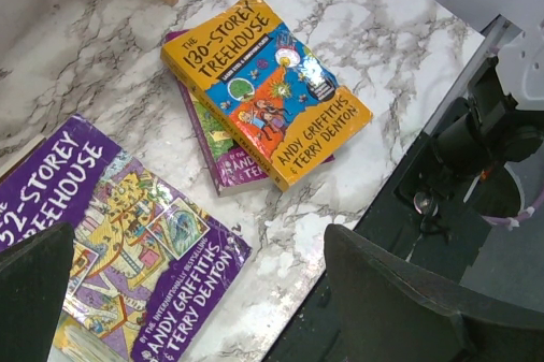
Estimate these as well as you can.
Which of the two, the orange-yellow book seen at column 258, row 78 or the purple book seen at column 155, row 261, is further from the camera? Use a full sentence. Of the orange-yellow book seen at column 258, row 78 and the purple book seen at column 155, row 261, the more remote from the camera is the orange-yellow book.
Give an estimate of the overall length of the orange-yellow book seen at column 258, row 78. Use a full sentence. The longest visible dimension of the orange-yellow book seen at column 258, row 78 is 19.5 centimeters.
